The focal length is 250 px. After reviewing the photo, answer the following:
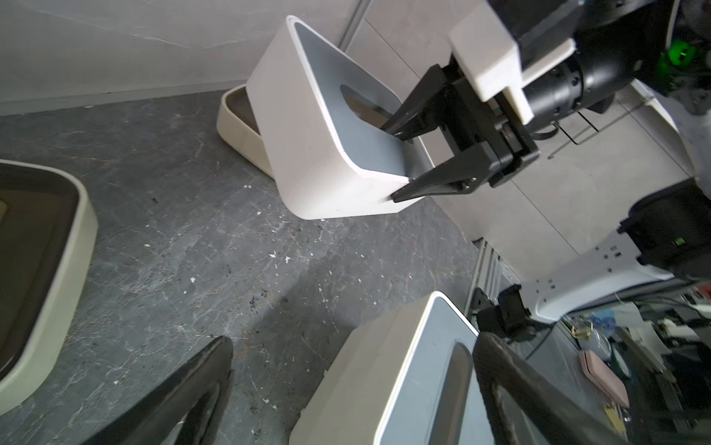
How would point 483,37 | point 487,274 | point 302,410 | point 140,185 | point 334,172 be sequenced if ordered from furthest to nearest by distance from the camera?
point 487,274, point 140,185, point 302,410, point 334,172, point 483,37

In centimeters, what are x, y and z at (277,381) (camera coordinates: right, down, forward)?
(-9.9, 20.2, 31.9)

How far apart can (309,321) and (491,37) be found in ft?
1.234

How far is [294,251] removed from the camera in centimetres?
42.7

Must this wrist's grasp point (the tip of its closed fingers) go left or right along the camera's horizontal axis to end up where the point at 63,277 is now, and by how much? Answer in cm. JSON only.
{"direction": "left", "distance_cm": 25.5}

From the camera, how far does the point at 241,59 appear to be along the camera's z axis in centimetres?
55.4

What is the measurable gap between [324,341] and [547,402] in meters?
0.354

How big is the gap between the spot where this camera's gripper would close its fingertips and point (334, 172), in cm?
9.1

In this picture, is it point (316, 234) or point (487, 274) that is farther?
point (487, 274)

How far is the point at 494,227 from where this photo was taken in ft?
2.579

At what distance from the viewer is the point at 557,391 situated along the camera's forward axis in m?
0.067

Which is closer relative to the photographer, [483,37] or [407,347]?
[483,37]

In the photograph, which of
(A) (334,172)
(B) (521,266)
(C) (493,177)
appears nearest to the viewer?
(A) (334,172)

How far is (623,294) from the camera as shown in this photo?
15.02 inches

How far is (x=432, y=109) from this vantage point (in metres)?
0.214

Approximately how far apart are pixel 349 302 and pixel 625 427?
34.49 inches

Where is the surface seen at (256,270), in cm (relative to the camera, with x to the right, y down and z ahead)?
(-14.9, 8.2, 37.5)

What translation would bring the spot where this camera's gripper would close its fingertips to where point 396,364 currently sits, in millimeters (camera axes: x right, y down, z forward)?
(39, 82, 135)

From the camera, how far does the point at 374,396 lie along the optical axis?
0.220 m

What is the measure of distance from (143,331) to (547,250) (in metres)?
0.927

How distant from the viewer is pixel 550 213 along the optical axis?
0.690 metres

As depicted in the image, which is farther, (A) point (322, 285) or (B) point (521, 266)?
(B) point (521, 266)

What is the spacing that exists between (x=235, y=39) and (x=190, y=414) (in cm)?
61.0

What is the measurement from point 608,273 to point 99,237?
2.218ft

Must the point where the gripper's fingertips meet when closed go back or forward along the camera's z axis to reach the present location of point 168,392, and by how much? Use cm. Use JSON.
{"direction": "back", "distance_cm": 2.9}

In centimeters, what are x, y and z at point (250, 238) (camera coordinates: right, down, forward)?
(-16.6, 3.9, 39.6)

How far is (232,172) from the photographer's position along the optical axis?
44.0cm
